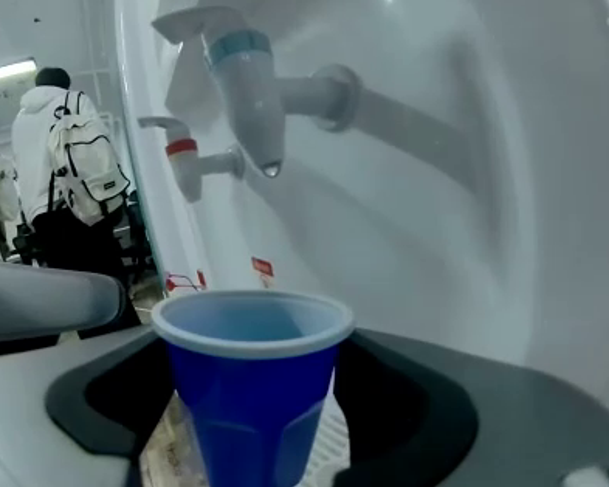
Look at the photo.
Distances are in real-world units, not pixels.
Distance (point (411,283), point (205,332)) - 8.7 cm
distance point (293,259) to point (366,289) - 5.7 cm
point (411,283) camera range - 9.8 cm
